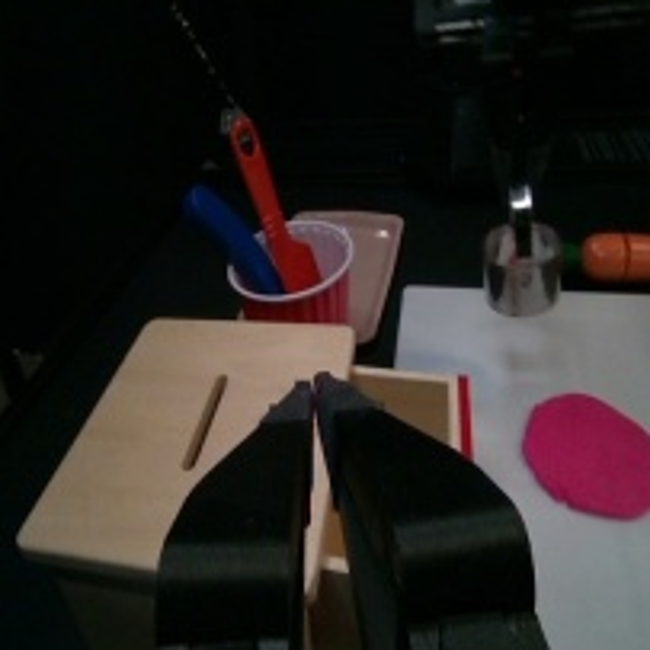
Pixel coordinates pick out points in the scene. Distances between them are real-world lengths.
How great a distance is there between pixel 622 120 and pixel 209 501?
0.906 metres

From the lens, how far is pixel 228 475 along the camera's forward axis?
90 mm

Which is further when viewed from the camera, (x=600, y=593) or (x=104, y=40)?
(x=104, y=40)

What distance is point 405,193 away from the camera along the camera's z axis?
72.0cm

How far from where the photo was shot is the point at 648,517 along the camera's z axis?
1.130 feet

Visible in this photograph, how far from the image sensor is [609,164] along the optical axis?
701 mm

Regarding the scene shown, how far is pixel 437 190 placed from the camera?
70.9cm

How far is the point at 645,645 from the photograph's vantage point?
291 millimetres

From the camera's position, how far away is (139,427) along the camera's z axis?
0.279 meters

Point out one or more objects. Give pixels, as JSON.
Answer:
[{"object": "pale wooden box", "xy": [200, 453]}]

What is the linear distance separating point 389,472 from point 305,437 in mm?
24

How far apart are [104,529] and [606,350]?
42.8 centimetres

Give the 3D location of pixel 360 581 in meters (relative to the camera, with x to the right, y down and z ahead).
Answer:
(0.008, 0.042, 0.110)

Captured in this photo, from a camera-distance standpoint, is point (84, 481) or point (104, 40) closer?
point (84, 481)

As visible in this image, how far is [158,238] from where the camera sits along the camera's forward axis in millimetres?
720

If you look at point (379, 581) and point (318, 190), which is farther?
point (318, 190)

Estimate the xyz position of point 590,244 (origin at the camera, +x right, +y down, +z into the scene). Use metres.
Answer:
(0.278, -0.063, 0.531)

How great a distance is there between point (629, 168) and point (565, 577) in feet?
1.763
